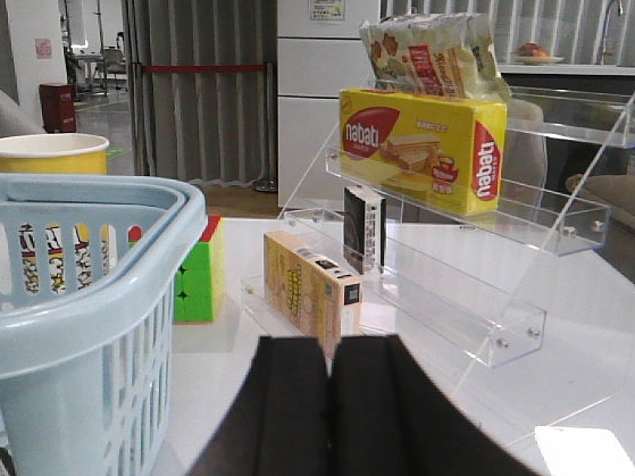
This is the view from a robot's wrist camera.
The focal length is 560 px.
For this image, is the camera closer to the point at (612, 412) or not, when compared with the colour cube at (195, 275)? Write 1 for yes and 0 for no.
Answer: 1
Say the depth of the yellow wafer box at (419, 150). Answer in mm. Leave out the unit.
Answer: 492
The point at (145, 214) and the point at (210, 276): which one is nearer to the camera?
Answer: point at (145, 214)
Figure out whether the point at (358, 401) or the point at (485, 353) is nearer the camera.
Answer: point at (358, 401)
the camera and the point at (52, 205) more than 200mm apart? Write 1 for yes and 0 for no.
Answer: 1
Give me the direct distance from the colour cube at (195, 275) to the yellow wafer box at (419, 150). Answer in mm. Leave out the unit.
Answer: 253
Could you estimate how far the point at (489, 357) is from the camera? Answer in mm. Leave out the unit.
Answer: 375
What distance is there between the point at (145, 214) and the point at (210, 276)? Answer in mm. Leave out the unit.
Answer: 186
